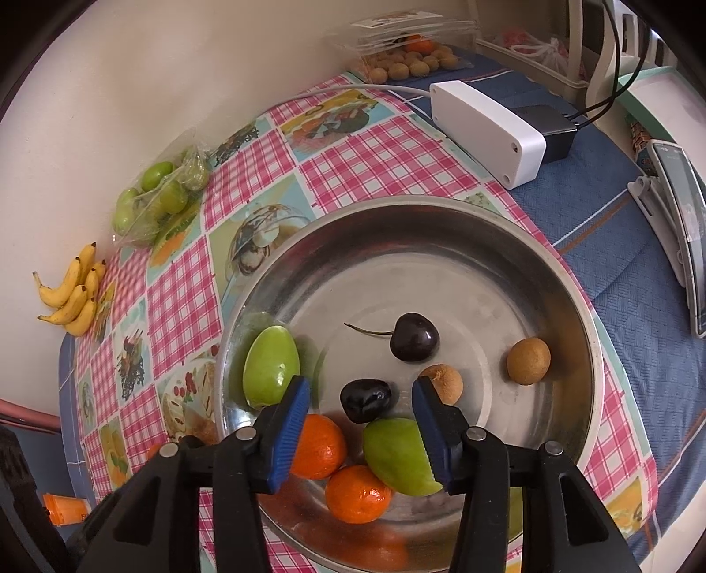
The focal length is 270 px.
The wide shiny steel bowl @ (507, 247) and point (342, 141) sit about 0.20 meters from each other.
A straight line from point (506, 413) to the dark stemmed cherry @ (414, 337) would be 0.07 meters long.
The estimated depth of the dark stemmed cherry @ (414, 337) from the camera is 0.15 meters.
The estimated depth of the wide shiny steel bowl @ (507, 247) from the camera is 0.14 meters.
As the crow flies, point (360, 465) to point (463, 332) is 0.10 meters.
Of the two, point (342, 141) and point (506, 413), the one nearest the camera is point (506, 413).
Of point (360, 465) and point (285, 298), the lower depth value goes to point (360, 465).
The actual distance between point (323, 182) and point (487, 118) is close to 0.15 meters.
